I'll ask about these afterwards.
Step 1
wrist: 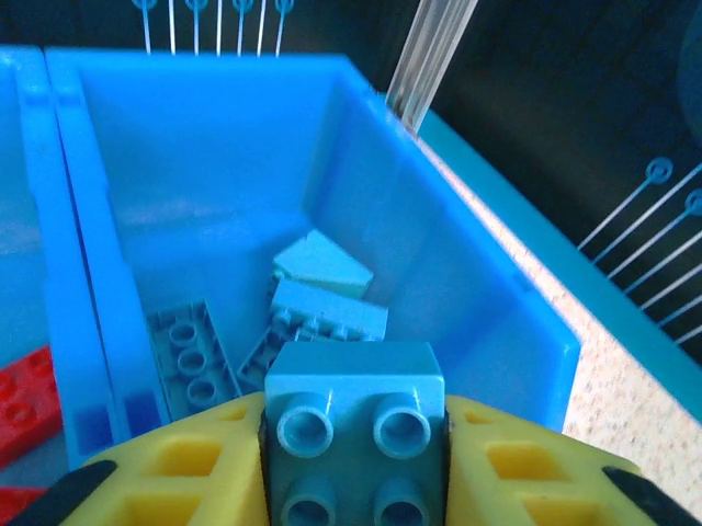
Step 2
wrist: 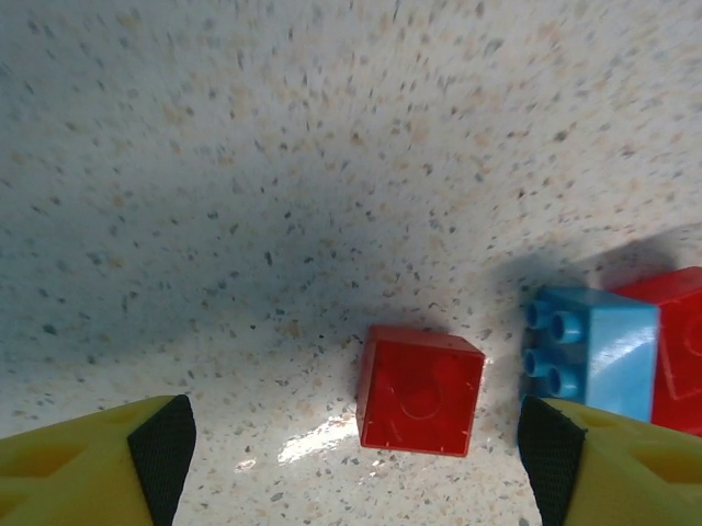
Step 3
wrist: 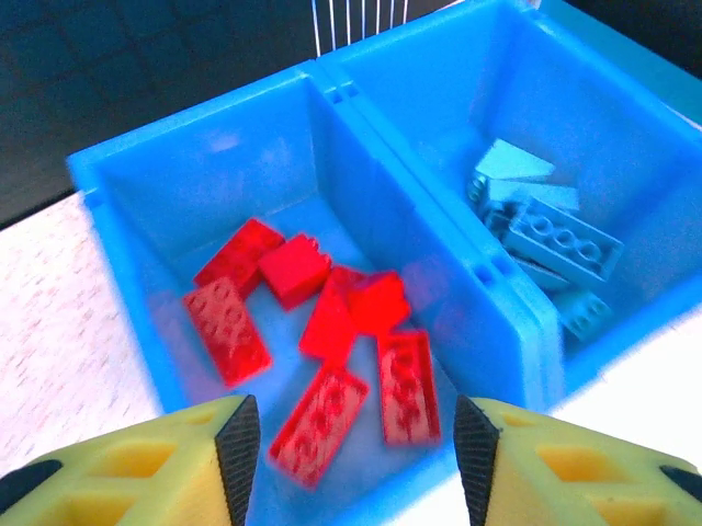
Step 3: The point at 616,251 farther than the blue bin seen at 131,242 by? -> Close to 4.7cm.
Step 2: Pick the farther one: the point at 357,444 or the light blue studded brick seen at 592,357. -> The point at 357,444 lies farther out.
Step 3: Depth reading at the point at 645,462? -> 6.2cm, roughly.
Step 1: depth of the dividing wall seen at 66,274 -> It's about 12.2cm away.
